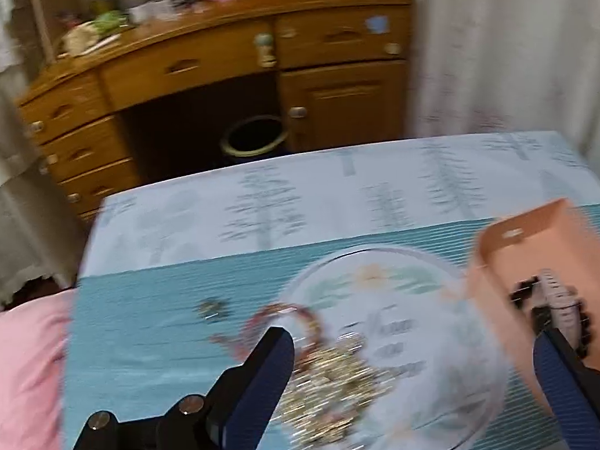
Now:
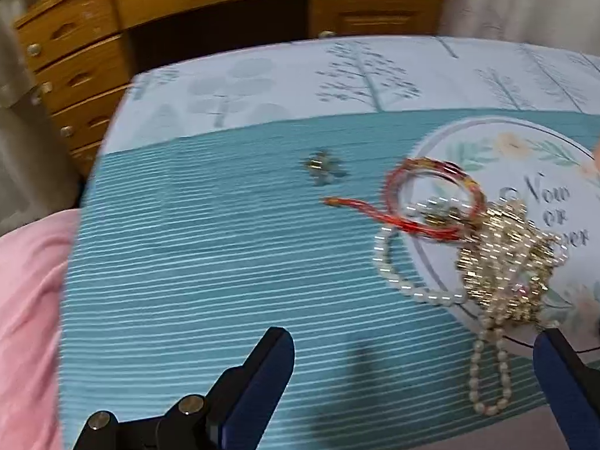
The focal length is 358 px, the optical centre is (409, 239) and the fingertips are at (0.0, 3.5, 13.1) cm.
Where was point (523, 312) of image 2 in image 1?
[329, 435]
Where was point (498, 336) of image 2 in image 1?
out of view
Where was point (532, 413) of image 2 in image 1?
out of view
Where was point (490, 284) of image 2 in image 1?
[303, 414]
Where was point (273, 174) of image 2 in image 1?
[181, 311]
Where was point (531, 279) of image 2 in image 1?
[345, 409]
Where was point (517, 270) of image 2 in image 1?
[331, 403]
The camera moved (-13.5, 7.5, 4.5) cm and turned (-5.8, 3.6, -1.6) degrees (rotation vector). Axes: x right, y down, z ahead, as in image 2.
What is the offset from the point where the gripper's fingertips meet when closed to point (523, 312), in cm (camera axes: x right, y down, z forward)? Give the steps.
Same point in image 1: (329, 435)
Lens distortion: too large to triangulate
Depth ≈ 18.6 cm
Right of the camera ≈ 6.2 cm
Down from the camera ≈ 4.0 cm
Offset = (right, down, depth) - fingertips = (6.2, 4.0, 18.6) - (0.0, 3.5, 13.1) = (6.2, 0.5, 5.5) cm
If I closed now, would that point be between the fingertips? no
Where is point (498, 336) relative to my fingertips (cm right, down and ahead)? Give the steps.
Same point in image 1: out of view, so can't triangulate
Depth ≈ 18.1 cm
Right of the camera ≈ 4.7 cm
Down from the camera ≈ 5.2 cm
Offset = (right, down, depth) - fingertips = (4.7, 5.2, 18.1) - (0.0, 3.5, 13.1) = (4.7, 1.7, 5.0) cm
If I closed now, would that point be between the fingertips? no
